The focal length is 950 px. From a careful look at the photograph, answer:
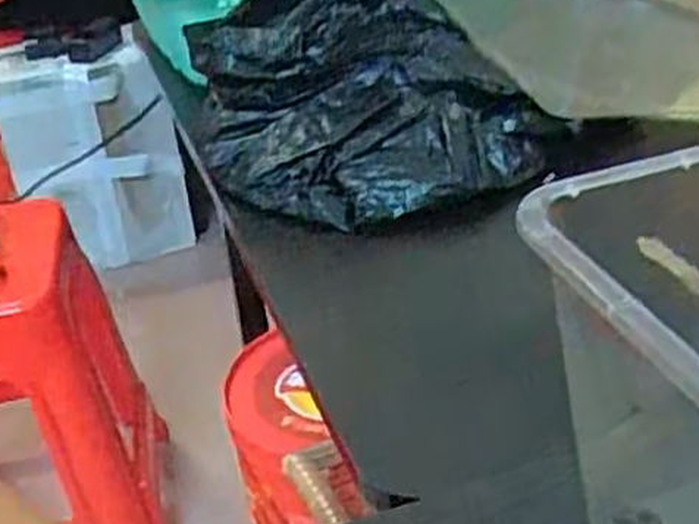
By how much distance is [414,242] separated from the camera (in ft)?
1.928

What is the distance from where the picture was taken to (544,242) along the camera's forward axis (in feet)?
1.002

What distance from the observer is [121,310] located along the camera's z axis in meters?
1.648

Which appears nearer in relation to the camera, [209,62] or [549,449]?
[549,449]

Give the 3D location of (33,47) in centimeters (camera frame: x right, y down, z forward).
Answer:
(-58.5, -39.6, 173.3)

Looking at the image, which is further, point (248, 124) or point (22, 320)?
point (22, 320)

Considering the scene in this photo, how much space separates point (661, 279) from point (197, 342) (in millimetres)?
1208

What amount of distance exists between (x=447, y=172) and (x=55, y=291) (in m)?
0.740

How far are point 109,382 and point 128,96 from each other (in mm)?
536

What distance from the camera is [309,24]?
672 mm

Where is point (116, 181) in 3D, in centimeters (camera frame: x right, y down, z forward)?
(-43.5, -15.1, 176.2)

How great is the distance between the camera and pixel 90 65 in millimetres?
1662

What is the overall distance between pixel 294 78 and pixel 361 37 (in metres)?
0.063

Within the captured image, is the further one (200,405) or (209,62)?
(200,405)

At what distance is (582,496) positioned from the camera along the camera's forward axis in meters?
0.381

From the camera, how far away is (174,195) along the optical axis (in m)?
1.783

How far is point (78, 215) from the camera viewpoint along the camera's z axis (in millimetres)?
1819

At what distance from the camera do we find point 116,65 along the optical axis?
1.623 metres

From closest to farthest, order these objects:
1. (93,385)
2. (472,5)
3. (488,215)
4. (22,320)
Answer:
(488,215) → (472,5) → (22,320) → (93,385)

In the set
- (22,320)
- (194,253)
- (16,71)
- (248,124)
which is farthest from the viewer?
(194,253)

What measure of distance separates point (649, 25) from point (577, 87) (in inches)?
3.17

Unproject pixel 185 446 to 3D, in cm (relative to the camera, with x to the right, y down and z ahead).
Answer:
(-28.9, 32.6, 167.7)

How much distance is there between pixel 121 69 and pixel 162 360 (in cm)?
51.0
